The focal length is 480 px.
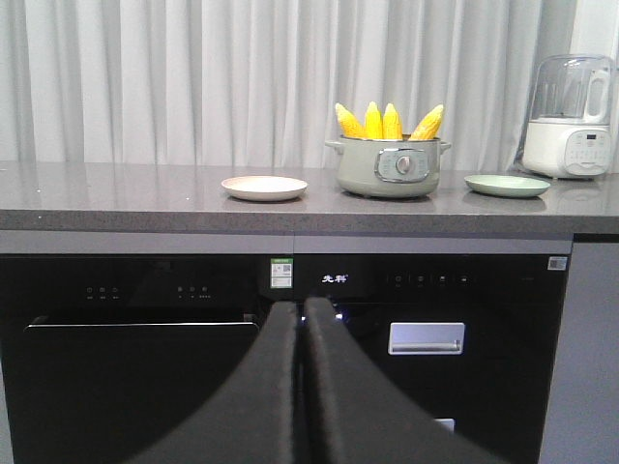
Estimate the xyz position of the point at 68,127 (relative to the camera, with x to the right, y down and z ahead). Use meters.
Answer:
(-0.722, -0.262, 1.500)

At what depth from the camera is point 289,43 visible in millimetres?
1461

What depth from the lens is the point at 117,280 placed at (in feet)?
3.095

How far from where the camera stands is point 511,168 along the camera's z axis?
157.8 cm

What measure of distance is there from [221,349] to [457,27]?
3.840ft

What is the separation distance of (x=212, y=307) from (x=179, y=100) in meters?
0.756

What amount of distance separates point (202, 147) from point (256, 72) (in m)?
0.285

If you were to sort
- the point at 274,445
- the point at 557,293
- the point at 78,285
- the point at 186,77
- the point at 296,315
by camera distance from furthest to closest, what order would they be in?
the point at 186,77
the point at 557,293
the point at 78,285
the point at 296,315
the point at 274,445

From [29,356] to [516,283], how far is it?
98.3 cm

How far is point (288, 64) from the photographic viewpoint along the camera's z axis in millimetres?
1480

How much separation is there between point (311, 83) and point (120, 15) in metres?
0.593

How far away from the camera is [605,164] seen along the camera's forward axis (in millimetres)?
1364

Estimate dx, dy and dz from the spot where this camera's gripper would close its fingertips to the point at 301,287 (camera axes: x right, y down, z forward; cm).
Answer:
(0.1, 12.2, 83.3)

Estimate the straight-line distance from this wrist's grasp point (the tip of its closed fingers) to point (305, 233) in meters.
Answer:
0.806

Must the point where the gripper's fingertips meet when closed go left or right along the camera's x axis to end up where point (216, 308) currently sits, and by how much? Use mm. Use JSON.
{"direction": "left", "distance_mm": 172}

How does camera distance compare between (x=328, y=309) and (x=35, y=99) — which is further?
(x=35, y=99)

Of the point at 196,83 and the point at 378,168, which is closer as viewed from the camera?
the point at 378,168

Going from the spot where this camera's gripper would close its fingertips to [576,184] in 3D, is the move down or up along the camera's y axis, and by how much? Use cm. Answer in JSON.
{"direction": "up", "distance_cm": 10.6}

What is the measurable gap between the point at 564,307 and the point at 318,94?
900 millimetres

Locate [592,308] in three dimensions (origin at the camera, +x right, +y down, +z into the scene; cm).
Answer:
(62.0, 20.8, 103.2)

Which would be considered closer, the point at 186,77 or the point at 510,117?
the point at 186,77

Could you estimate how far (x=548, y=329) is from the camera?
102.4 centimetres

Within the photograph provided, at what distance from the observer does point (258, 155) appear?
1.528 meters

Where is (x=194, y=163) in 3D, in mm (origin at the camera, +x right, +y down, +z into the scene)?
(-336, -152, 1528)

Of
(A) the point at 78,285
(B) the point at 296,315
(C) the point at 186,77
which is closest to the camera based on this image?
(B) the point at 296,315

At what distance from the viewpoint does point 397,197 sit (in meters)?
1.057

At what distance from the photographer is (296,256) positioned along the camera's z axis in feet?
3.066
